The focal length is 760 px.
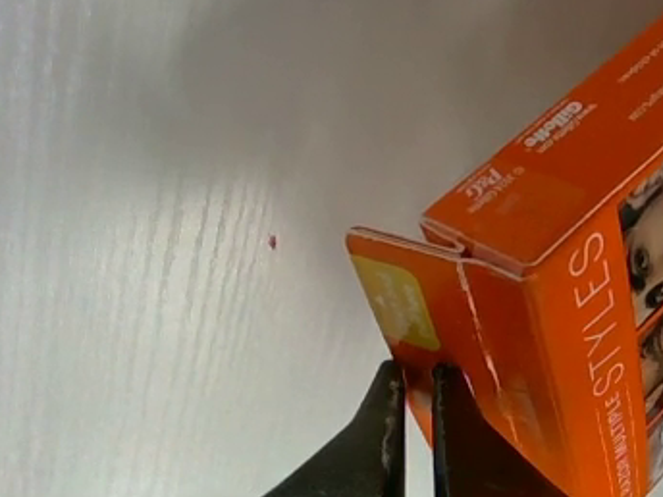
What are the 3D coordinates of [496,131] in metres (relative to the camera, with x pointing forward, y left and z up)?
(0.212, -0.047, 0.033)

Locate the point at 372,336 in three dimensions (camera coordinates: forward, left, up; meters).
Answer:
(0.226, -0.013, -0.026)

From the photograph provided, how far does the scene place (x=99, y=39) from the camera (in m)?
0.17

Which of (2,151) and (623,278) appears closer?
(623,278)

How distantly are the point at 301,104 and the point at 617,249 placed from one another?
9.8 centimetres

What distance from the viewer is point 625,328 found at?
0.414ft

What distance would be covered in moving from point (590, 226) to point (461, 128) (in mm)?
103

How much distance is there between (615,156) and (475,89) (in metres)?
0.09

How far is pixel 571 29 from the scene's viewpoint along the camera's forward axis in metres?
0.21

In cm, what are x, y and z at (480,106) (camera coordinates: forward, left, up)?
(20.7, -4.1, 3.9)

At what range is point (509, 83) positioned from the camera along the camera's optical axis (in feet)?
0.68

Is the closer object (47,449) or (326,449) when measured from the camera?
(326,449)

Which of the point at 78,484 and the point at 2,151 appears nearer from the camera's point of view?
the point at 2,151

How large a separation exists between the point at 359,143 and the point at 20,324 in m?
0.09

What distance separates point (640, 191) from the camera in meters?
0.11

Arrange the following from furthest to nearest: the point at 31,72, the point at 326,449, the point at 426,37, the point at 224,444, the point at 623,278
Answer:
the point at 224,444 > the point at 426,37 > the point at 31,72 > the point at 623,278 > the point at 326,449

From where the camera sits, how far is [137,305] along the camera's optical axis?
198 millimetres

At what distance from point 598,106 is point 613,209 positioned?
23 mm

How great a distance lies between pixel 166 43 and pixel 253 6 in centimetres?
2.1

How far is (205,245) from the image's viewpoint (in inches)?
7.75

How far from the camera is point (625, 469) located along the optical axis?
149 mm

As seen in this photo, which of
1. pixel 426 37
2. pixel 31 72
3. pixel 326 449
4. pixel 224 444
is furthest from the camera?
pixel 224 444

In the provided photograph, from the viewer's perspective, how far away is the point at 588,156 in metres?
0.12
